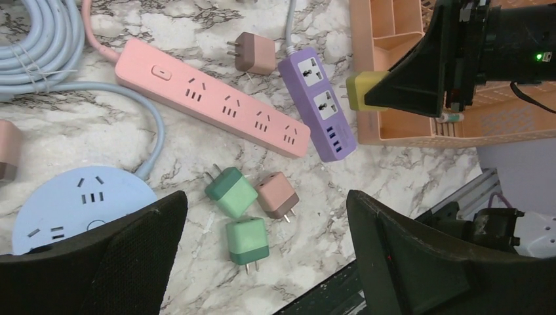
Looking from the camera, where would a wedge on the yellow plug near (362, 81) stop it from drifting sideways into the green plug near (246, 231), right or left?
Answer: Left
If the robot must leave behind whichever item appears nearer the bottom of the photo, which of the green plug near (246, 231) or the purple power strip does it take?
Answer: The purple power strip
A lid slides in horizontally and hides the green plug near (246, 231) only after hiding the yellow plug near (362, 81). From which side of the image does it enter: right or left?
Answer: Right
Between the round blue socket hub and the image centre, which has the larger pixel x-coordinate, the centre or the object?
Answer: The centre
If the image were flipped only top to bottom, which side of the purple power strip would the round blue socket hub be on, right or left?
Answer: Left
